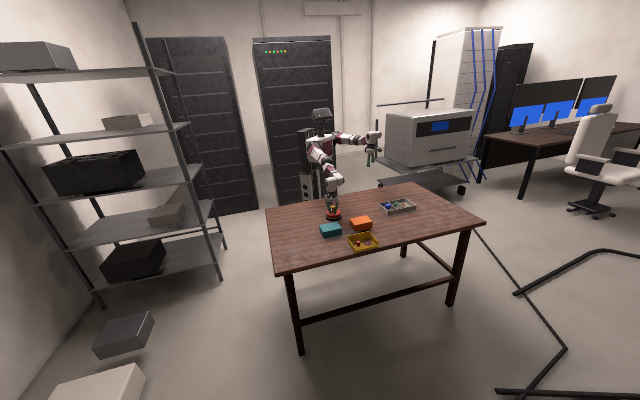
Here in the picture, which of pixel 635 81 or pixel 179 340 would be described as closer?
pixel 179 340

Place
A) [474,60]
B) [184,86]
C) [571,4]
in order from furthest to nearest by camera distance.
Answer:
[571,4] > [474,60] > [184,86]

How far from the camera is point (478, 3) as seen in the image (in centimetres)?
535.1

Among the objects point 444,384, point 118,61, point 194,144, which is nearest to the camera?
point 444,384

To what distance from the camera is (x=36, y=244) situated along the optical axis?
171.8cm

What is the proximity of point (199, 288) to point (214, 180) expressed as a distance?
4.975 feet

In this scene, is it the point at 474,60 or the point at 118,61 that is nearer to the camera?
the point at 474,60

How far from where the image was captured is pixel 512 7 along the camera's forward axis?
479.7 cm

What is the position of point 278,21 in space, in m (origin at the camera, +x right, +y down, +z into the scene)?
(-0.794, -3.413, 4.483)

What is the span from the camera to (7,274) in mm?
1501

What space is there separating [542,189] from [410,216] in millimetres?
3277

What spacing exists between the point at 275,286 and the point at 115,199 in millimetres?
2191

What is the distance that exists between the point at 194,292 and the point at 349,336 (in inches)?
56.13

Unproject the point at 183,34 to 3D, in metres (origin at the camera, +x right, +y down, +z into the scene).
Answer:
(-2.437, -2.955, 4.187)

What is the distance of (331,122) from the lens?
9.697 ft

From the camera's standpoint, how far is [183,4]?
4.03m

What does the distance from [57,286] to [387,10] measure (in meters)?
6.55

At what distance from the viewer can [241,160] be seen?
316.4 centimetres

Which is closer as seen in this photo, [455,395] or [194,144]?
[455,395]

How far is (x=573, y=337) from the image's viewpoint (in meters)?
1.52

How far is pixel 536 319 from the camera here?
1649 millimetres

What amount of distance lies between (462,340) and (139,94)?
5.18m

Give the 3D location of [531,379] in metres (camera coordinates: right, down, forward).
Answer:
(1.200, 1.019, 1.331)
